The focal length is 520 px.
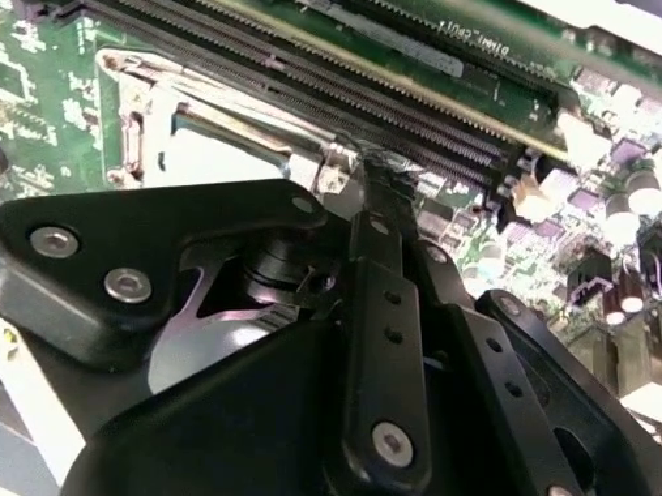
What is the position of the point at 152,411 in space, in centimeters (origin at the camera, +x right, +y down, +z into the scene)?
(-2.1, 1.9, 6.2)

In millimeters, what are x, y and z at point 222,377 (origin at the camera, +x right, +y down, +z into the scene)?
(-14, 17, 70)

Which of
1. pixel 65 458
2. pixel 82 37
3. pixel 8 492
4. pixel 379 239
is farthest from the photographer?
pixel 8 492

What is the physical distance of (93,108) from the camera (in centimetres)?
18.4

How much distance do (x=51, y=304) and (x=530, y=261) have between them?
143 mm

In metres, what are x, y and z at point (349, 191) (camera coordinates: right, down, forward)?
(0.006, -0.018, 0.162)

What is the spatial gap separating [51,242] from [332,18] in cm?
7.4

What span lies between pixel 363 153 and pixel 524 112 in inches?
2.21

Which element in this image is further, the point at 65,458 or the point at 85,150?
the point at 85,150

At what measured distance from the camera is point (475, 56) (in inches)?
4.85

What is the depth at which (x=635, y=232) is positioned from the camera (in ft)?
0.49

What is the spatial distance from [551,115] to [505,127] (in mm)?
20

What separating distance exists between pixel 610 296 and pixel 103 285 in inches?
5.81

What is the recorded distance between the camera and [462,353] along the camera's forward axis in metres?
0.09

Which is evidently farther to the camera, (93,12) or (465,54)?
(93,12)

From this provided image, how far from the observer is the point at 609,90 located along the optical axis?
0.400 ft

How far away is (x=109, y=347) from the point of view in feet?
0.23

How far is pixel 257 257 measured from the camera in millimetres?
114

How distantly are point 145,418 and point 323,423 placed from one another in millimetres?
23

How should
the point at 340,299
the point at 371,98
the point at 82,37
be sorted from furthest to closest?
the point at 82,37 → the point at 371,98 → the point at 340,299

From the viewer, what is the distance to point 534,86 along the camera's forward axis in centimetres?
12.2

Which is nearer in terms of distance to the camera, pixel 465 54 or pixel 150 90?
pixel 465 54

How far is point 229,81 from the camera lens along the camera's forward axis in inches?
6.01
